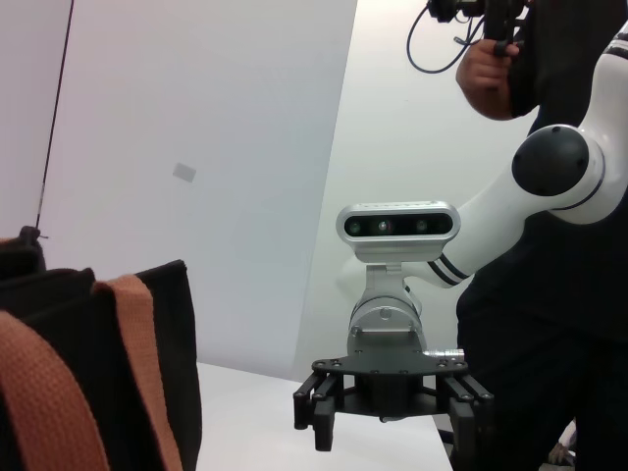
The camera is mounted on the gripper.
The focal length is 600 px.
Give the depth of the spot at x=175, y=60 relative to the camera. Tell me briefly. Around 0.864 metres.
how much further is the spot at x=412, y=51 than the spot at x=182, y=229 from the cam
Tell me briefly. Approximately 0.827 metres.
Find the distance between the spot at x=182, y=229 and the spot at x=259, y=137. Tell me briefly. Roughly 0.177 metres in a straight line.
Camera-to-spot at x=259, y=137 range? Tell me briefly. Roughly 0.871 metres.
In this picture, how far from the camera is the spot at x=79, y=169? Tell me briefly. 0.886 metres or so.
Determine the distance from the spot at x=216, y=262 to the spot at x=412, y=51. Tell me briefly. I'd say 1.091 metres.
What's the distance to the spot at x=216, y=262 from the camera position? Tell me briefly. Estimated at 0.888 metres.
